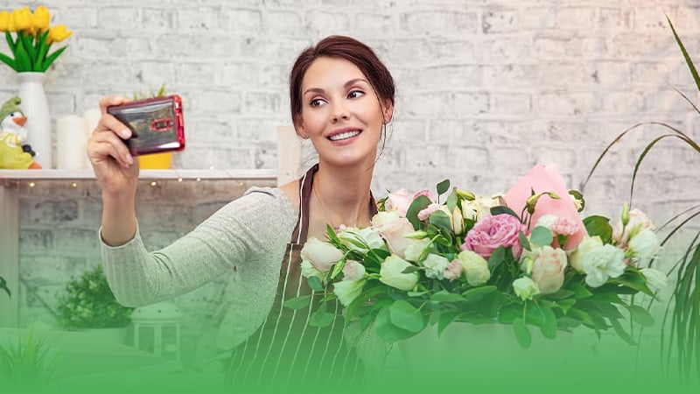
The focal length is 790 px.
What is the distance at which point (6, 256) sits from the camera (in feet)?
9.68

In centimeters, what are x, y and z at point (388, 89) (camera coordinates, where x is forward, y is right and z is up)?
(164, 8, 22)

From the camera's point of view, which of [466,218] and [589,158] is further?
[589,158]

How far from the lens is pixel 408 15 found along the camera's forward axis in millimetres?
3104

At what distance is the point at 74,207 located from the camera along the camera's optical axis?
306 cm

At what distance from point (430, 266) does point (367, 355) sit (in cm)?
63

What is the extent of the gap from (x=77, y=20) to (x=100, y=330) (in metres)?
1.19

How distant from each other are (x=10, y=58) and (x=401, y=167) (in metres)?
1.50

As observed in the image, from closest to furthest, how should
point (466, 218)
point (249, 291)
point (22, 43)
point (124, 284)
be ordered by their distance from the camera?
point (466, 218), point (124, 284), point (249, 291), point (22, 43)

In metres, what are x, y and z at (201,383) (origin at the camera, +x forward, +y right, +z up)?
(0.60, -0.11, -0.14)

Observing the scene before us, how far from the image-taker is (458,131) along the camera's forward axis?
310 centimetres

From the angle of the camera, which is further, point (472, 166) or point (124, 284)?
point (472, 166)

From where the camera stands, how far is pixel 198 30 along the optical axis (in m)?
3.06

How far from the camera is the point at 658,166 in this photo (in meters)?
3.16

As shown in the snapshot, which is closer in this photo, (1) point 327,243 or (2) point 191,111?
(1) point 327,243

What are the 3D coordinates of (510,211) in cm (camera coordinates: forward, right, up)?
(82, 17, -1)

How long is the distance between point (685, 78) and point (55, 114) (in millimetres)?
2471

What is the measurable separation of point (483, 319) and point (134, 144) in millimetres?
475

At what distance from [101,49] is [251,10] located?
0.59m

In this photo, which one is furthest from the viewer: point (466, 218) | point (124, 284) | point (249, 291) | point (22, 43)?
point (22, 43)

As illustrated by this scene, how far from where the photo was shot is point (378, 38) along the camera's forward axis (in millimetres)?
3090

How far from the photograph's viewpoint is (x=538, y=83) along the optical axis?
312 centimetres

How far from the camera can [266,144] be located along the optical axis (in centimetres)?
306
